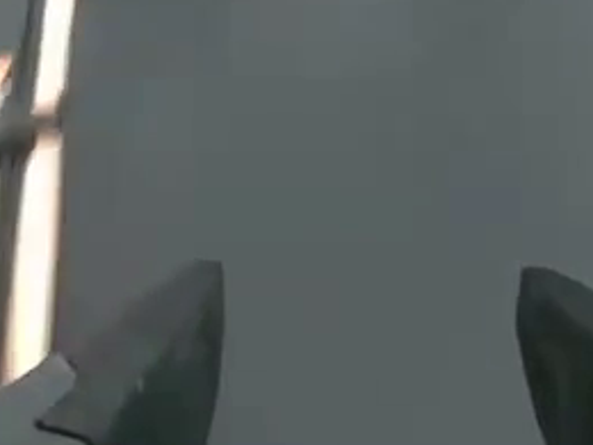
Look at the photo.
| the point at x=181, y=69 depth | 47 centimeters |
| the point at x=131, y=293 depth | 40 centimeters |
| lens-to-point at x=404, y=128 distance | 44 centimeters |
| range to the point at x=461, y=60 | 46 centimeters |
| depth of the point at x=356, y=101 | 45 centimeters |
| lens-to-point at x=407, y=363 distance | 37 centimeters |
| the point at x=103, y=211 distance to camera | 42 centimeters |
